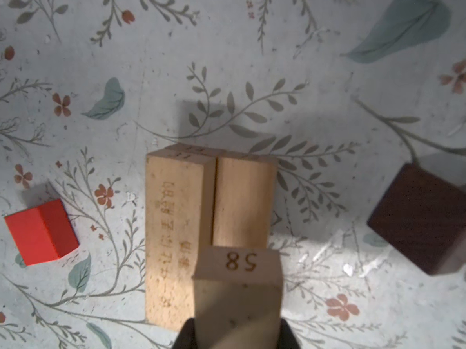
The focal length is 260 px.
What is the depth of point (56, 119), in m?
0.143
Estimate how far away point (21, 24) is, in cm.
13.4
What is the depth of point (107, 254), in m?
0.158
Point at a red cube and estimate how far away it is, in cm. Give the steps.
Pixel: (40, 227)
Edge pixels: (15, 244), (69, 222)
Apparent span = √((69 − 15)² + (244 − 222)²) = 58 px
True span ≈ 3.2 cm
Depth = focal length × true span / apparent span = 260 × 3.2 / 58 = 14.3 cm
